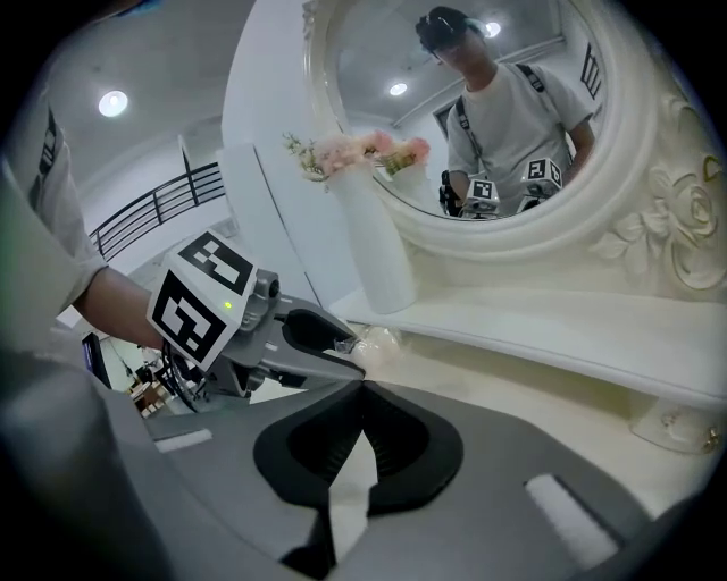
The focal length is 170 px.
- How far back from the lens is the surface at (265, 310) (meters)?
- 0.136 meters
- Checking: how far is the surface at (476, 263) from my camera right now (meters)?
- 0.223 meters
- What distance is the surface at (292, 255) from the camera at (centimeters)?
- 103.7 centimeters
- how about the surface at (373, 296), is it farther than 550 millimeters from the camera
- no
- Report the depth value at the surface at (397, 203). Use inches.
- 11.3 inches
